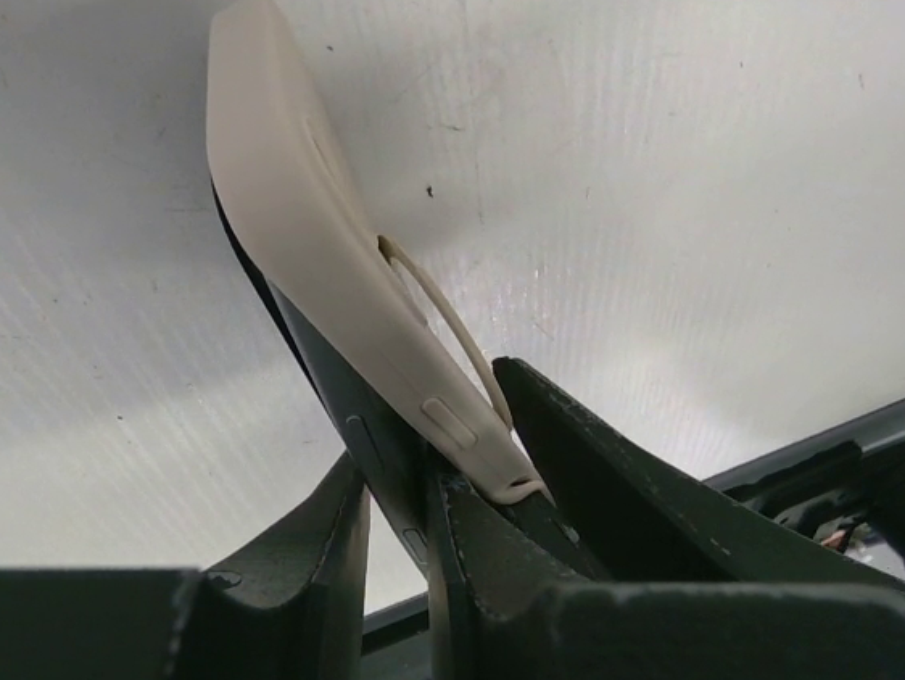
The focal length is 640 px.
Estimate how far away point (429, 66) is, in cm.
13.3
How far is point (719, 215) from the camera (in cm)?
18.1
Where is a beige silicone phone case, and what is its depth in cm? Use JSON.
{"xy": [319, 231], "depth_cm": 8.9}
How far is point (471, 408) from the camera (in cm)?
11.4
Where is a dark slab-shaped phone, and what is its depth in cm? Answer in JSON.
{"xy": [326, 384], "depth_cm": 11.3}
